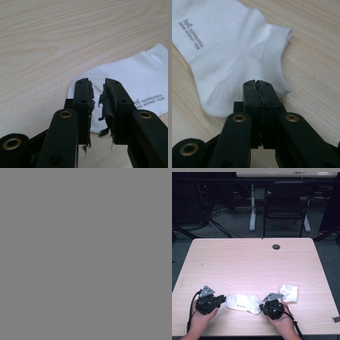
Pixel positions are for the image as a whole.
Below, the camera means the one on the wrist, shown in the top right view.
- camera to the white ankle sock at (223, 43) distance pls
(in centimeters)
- 13.2 cm.
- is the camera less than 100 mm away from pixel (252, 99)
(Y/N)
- Y.
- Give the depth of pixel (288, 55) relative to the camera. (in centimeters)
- 13.1 cm.
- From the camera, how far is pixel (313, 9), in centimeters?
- 15.6 cm.
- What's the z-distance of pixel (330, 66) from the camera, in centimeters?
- 12.9 cm.
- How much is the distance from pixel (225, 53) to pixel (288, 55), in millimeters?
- 51 mm.
